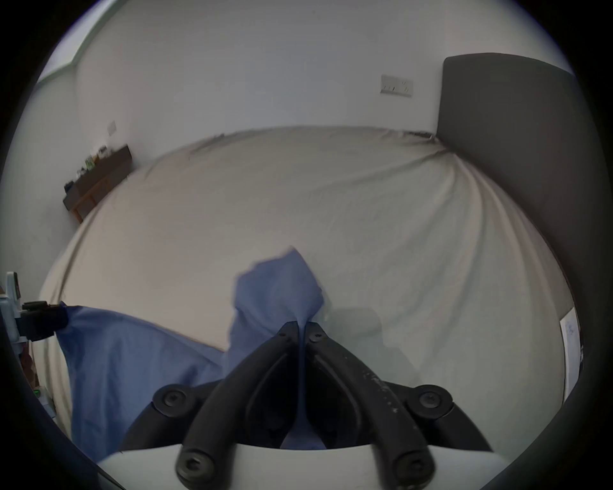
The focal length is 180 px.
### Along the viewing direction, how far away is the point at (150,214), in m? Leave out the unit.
0.34

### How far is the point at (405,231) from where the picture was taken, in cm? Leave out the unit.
24

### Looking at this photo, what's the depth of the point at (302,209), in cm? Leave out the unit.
29

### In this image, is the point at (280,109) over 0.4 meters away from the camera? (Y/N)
Y

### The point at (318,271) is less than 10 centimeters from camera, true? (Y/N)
N

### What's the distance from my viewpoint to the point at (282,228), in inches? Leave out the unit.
10

